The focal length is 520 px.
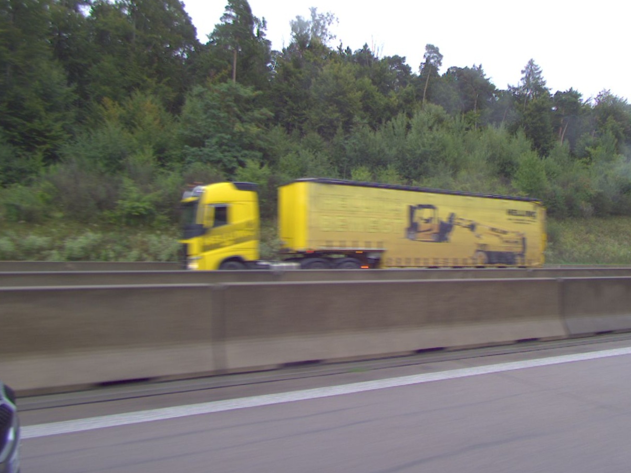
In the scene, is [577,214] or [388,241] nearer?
[388,241]

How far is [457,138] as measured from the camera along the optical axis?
5968 centimetres

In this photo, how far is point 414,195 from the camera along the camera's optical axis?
21.4 metres

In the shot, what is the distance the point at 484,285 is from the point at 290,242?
1169 centimetres

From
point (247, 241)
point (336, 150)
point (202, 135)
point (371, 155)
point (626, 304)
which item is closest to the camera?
point (626, 304)

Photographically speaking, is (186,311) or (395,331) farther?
(395,331)

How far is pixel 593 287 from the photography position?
9241mm

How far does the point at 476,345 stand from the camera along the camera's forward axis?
7.71 m

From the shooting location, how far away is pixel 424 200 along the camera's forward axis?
2160cm

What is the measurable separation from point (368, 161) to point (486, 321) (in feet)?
164

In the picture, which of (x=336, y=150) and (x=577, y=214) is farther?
(x=336, y=150)

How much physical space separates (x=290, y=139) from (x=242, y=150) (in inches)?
583

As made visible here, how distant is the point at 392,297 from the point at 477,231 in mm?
16912

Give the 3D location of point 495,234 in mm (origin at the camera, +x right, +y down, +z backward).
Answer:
(8377, -98, -23395)

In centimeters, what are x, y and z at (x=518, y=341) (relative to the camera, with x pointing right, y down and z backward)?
(321, 160, -788)

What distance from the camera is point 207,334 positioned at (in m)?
6.16

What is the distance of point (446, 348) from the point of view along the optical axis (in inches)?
294

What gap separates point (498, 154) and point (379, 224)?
53.8 m

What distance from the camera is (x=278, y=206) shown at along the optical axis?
62.2ft

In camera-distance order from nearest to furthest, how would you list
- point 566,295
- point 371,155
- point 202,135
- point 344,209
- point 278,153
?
point 566,295 < point 344,209 < point 202,135 < point 278,153 < point 371,155

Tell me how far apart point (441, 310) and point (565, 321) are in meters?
2.76

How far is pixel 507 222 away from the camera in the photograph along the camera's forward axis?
23.8 metres

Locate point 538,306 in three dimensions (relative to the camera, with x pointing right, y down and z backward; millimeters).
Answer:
(3846, 1165, -8566)
